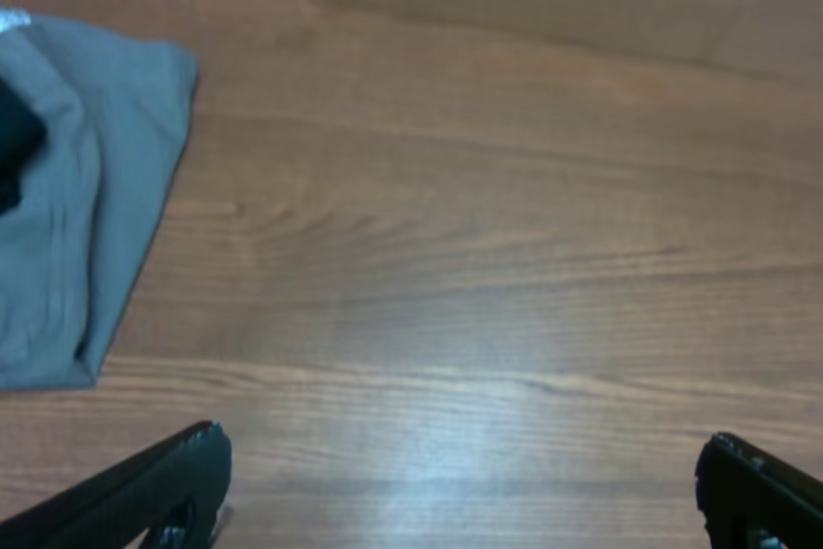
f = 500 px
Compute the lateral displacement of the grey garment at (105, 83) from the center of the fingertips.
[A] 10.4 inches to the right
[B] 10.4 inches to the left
[B]

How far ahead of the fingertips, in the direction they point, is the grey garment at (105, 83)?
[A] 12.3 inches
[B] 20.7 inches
[A]

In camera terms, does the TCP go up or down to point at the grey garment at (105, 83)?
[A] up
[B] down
[A]

